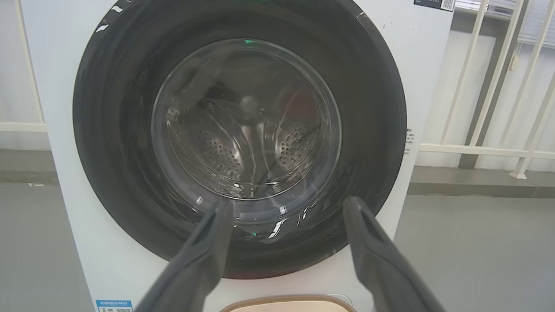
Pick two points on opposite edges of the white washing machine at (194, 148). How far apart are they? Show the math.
Real span: about 61.1 cm
Endpoints: (52, 148), (417, 148)
Span in pixels = 417 - 52 = 365 px
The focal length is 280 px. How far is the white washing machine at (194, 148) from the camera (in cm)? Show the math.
Depth = focal length * real span / span in pixels = 280 * 61.1 / 365 = 46.9 cm
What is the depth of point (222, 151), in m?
0.509
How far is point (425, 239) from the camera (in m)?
1.126
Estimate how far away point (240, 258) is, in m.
0.503
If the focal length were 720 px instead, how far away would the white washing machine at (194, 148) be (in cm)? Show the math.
Depth = focal length * real span / span in pixels = 720 * 61.1 / 365 = 120.5 cm
